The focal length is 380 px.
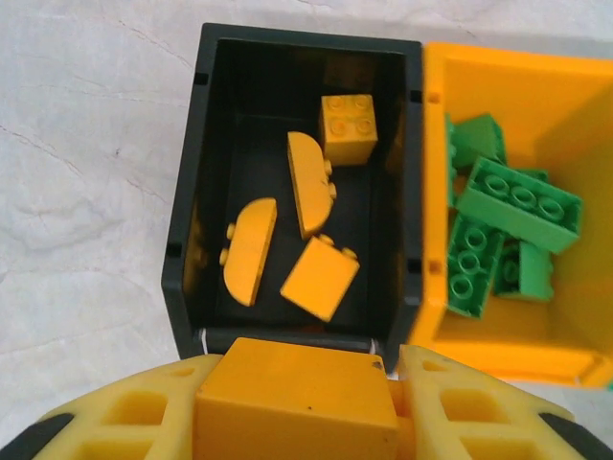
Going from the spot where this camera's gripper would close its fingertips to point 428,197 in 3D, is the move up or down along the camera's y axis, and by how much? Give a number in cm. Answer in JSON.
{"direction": "up", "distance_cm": 5.1}

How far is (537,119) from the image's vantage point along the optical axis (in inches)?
10.22

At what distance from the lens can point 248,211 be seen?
0.224 metres

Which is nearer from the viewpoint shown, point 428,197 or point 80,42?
point 428,197

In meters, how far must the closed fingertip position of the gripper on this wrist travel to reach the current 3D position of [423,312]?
0.104

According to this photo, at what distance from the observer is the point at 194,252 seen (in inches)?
7.44

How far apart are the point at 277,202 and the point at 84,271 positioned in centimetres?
13.6

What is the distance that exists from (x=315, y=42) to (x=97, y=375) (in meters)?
0.239

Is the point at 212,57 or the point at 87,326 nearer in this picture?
the point at 212,57

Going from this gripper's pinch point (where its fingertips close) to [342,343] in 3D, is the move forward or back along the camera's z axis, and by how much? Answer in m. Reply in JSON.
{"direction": "forward", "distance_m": 0.111}

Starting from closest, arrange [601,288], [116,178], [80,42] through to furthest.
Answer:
[601,288]
[116,178]
[80,42]

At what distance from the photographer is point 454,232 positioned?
0.234 metres

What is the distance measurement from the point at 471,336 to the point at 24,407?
0.274 metres

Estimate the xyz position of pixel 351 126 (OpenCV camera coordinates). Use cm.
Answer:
(3.2, -6.5, 23.3)

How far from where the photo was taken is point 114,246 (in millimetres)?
252

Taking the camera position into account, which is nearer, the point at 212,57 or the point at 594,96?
the point at 212,57

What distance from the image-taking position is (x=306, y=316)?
24.3 cm

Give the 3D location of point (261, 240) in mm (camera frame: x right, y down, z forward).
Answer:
(-23, 5, 220)

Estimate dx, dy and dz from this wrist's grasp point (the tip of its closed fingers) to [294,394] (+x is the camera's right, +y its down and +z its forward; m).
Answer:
(-0.002, -0.006, -0.026)

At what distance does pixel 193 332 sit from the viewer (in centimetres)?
19.5

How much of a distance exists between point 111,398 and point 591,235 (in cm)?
26.2

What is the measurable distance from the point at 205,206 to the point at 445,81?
159mm

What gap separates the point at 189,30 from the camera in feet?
0.951

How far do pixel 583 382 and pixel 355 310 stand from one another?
0.133 metres

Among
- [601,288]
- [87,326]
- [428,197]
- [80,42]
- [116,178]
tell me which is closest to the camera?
[428,197]

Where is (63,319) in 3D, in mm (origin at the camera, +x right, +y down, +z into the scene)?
(-153, 57, 241)

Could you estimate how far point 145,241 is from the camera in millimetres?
254
